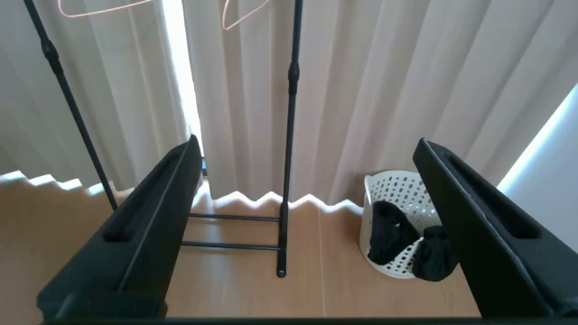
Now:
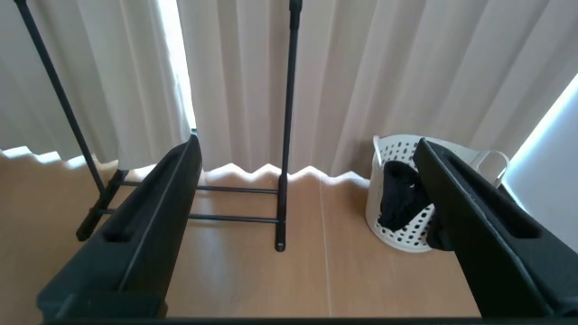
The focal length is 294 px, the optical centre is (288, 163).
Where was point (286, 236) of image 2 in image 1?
[287, 264]
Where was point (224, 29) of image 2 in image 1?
[231, 81]
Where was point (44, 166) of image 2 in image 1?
[67, 193]
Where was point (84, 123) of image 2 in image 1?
[104, 157]
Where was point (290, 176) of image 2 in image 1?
[290, 204]
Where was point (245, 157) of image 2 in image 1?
[249, 186]
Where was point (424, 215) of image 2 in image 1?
[409, 249]
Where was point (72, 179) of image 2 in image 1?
[91, 204]
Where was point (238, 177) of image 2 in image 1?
[243, 204]
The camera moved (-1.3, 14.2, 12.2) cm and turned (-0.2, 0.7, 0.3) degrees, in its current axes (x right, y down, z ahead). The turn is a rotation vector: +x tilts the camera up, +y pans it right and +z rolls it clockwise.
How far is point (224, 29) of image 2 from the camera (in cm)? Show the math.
Same point in image 1: (231, 81)
Lens distortion: small
Corrected for the turn = (231, 81) rotated by (0.2, -0.7, -0.3) degrees = (227, 80)
Shift in y = 80 - 29 = 51 px
Pixels from centre = 80 - 163 = -83 px
Depth = (focal length * move down - pixels from centre * move ahead) / shift = (294 * 14.2 - (-83) * 12.2) / 51 = (4174.8 - (-1012.6)) / 51 = 5187.4 / 51 = 101.7 cm
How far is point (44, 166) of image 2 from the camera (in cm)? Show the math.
Same point in image 1: (67, 193)
Lens distortion: small
Corrected for the turn = (67, 193) rotated by (0.2, -0.7, -0.3) degrees = (62, 193)
Shift in y = 193 - 166 = 27 px
Pixels from centre = 193 - 163 = 30 px
Depth = (focal length * move down - pixels from centre * move ahead) / shift = (294 * 14.2 - 30 * 12.2) / 27 = (4174.8 - 366) / 27 = 3808.8 / 27 = 141.1 cm
